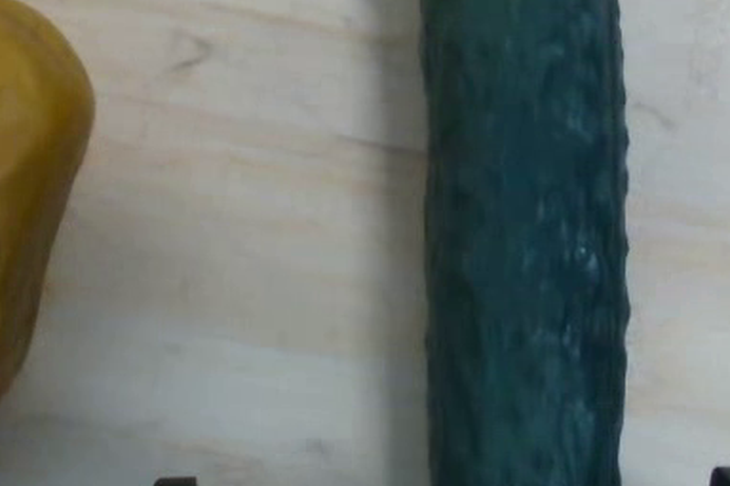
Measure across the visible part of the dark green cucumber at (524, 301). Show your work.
Actual span ≈ 3.6 cm
Edges: (430, 304), (626, 299)
Span in the image = √((626 - 430)² + (304 - 299)²) = 196 px
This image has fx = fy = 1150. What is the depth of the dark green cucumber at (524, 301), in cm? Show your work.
Distance from the camera = focal length · actual span / span in the image = 1150 · 3.6 / 196 = 21.1 cm
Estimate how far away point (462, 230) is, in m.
0.217
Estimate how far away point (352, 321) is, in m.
0.249
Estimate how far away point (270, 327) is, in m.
0.249
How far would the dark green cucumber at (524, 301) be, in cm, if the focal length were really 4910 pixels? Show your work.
Distance from the camera = focal length · actual span / span in the image = 4910 · 3.6 / 196 = 90.2 cm
